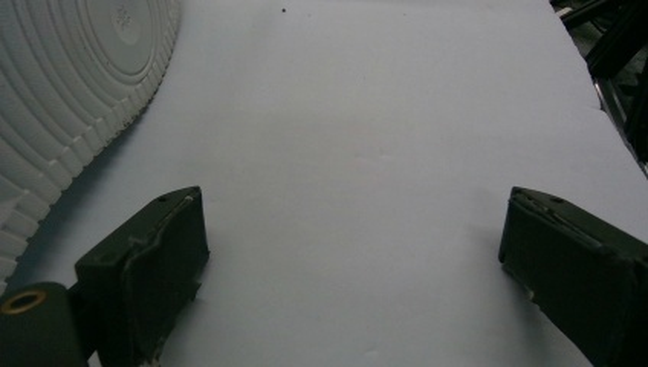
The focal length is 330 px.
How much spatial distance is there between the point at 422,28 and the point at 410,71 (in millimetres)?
33

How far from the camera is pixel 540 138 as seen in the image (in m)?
0.126

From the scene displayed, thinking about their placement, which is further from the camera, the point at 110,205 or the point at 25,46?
the point at 110,205

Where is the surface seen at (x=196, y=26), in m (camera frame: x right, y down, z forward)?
(-0.062, -0.078, 0.163)

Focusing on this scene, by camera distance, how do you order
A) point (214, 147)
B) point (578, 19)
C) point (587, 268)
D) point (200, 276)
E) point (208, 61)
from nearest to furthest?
point (587, 268) < point (200, 276) < point (214, 147) < point (208, 61) < point (578, 19)

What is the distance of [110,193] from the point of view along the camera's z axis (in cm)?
11.4

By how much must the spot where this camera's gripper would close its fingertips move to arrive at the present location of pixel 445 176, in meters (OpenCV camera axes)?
(0.034, -0.011, 0.005)

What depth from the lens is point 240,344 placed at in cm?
8.9

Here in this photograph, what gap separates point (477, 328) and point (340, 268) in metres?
0.041

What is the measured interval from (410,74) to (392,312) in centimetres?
10.1

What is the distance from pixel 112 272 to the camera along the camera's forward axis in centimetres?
5.6

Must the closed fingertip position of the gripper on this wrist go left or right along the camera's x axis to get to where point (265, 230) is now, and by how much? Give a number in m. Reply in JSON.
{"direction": "left", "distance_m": 0.027}

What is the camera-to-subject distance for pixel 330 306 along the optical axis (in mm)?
94

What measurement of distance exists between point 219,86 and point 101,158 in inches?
2.09

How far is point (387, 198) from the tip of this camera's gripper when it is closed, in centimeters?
1.3

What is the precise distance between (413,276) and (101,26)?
0.413 feet

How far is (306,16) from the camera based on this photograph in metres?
0.168

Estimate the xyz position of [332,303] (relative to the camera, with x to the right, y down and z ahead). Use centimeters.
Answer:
(0.3, 3.4, 9.5)

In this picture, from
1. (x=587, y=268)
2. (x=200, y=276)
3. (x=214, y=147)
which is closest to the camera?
(x=587, y=268)

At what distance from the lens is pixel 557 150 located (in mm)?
123

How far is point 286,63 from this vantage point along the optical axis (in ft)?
0.487

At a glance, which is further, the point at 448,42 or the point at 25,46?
the point at 448,42

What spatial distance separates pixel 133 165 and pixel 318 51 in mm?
93

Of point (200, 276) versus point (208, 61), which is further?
point (208, 61)

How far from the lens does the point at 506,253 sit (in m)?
0.090

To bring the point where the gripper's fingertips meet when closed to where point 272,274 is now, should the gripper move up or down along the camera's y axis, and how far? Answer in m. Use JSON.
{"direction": "down", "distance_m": 0.019}

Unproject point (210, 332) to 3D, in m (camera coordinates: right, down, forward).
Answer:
(-0.031, 0.041, 0.091)
